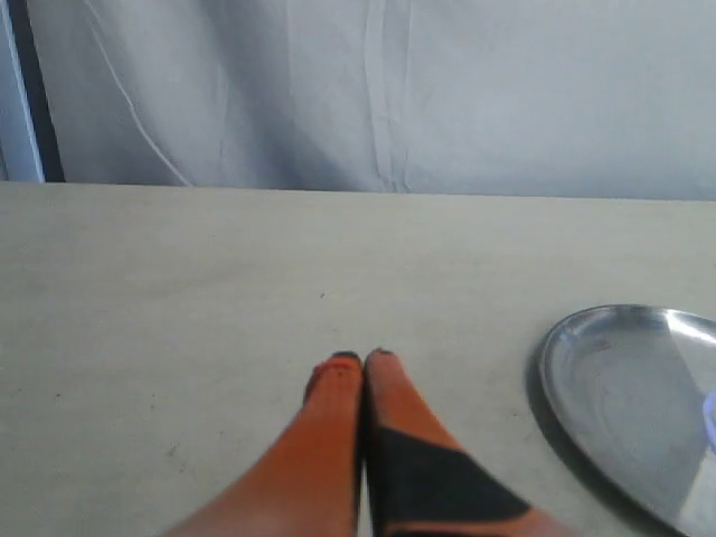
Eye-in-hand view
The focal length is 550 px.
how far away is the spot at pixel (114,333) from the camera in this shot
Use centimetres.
around 43.7 centimeters
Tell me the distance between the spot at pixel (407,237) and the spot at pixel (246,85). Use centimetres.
around 30.1 centimeters
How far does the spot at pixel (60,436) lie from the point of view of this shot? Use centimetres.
around 34.8 centimeters
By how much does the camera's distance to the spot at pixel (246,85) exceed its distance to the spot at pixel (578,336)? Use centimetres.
around 25.3 centimeters
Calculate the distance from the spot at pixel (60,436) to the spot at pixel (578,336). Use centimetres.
around 39.5 centimeters
